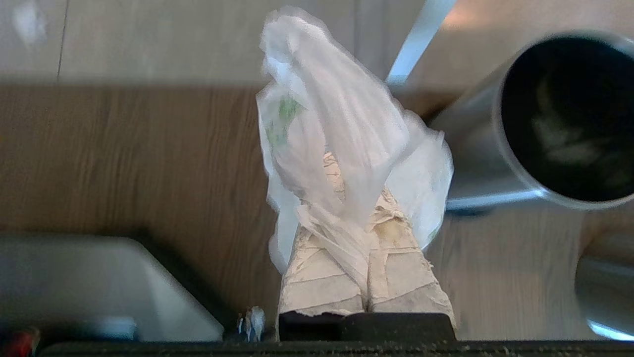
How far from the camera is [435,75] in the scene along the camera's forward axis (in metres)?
0.67

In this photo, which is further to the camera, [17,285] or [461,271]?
[461,271]

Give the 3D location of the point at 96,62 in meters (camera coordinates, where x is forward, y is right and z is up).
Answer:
(0.662, -0.466, 0.246)

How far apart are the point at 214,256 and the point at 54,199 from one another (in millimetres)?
344

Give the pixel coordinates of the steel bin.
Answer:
[564, 119]

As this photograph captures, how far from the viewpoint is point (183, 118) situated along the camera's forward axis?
0.65 meters

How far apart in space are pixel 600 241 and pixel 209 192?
79.7 centimetres

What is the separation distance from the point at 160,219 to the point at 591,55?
0.72m

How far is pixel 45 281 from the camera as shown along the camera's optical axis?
14.39 inches

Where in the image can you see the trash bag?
(341, 124)

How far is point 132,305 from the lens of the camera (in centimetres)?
36.7

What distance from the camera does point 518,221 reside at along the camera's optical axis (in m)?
0.64

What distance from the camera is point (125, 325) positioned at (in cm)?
36.7

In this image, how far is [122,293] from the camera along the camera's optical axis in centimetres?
36.7

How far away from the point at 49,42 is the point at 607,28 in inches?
47.89

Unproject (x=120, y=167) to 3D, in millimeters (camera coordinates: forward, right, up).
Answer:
(638, -400, 26)

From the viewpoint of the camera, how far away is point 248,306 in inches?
24.17

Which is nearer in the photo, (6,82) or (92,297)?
(92,297)
